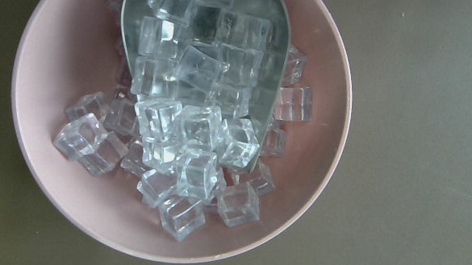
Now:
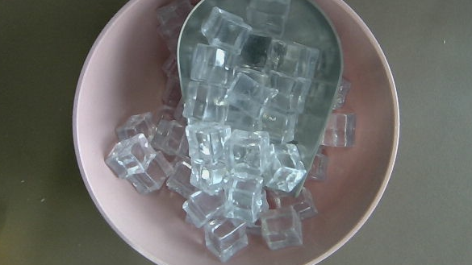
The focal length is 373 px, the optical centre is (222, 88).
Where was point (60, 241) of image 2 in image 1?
[16, 229]
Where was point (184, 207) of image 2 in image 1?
[138, 187]
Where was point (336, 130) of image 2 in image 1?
[292, 104]
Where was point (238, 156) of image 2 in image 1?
[189, 132]
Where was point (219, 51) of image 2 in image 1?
[166, 23]
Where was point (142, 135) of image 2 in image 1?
[91, 115]
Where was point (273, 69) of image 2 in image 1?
[224, 42]
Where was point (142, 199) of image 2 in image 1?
[95, 181]
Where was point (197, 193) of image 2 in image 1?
[150, 173]
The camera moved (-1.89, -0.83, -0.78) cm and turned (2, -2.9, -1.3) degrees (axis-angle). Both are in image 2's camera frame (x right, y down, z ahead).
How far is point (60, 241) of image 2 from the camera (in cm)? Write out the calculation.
Same point in image 1: (16, 229)
Lens distortion: small
With the camera's turn undone = (16, 229) rotated by (-2, 2.9, 1.3) degrees = (34, 236)
Parallax in x = 34 - 60 = -26 px
Pixels from centre = 34 - 222 = -188 px
Depth = (focal length * move right - pixels from centre * move ahead) / parallax = (373 * (-1.89) - (-188) * (-0.78)) / (-26) = (-704.97 - 146.64) / (-26) = -851.61 / (-26) = 32.8 cm
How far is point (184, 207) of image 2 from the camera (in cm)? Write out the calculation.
Same point in image 1: (138, 187)
Lens distortion: small
With the camera's turn undone = (138, 187) rotated by (-2, 2.9, 1.3) degrees = (155, 198)
Parallax in x = 155 - 184 = -29 px
Pixels from centre = 155 - 222 = -67 px
Depth = (focal length * move right - pixels from centre * move ahead) / parallax = (373 * (-1.89) - (-67) * (-0.78)) / (-29) = (-704.97 - 52.26) / (-29) = -757.23 / (-29) = 26.1 cm
